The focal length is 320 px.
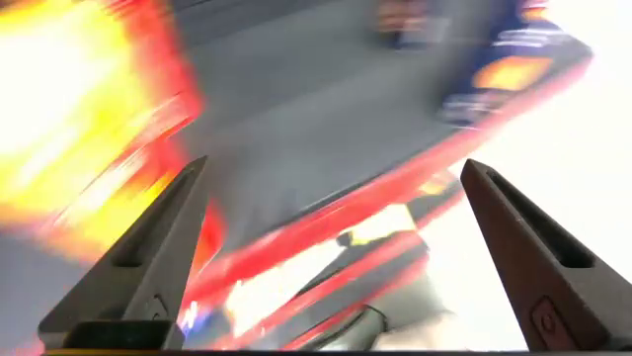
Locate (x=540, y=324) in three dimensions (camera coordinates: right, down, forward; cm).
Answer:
(5.7, 3.6, 8.1)

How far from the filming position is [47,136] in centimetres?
11.3

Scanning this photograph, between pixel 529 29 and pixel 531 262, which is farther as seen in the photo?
pixel 529 29

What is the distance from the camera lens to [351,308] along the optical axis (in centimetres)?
73.0

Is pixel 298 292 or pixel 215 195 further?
pixel 298 292

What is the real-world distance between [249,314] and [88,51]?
60.8 centimetres

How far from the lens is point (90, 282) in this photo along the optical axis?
0.234 feet

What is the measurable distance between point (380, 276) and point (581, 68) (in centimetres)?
53.3

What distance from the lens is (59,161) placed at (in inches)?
4.75

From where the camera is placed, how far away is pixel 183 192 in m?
0.104

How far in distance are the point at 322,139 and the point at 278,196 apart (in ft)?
0.272

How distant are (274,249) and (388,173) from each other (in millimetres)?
141

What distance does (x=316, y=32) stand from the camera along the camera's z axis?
44.5cm

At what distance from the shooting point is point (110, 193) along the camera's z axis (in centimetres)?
14.7

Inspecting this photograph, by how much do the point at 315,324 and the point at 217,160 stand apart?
0.501 m

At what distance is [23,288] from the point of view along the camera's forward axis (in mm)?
278

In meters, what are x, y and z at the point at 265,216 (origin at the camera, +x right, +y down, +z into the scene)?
(-0.049, 0.033, 0.313)

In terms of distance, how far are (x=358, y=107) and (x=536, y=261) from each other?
32.0cm

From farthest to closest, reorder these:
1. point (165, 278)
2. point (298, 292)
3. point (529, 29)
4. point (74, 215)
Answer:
point (298, 292)
point (529, 29)
point (74, 215)
point (165, 278)

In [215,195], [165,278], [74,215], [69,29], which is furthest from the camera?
[215,195]

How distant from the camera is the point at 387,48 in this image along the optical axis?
0.432 metres

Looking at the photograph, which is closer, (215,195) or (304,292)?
(215,195)

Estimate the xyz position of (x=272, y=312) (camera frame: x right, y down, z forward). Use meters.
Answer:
(-0.088, 0.265, 0.652)
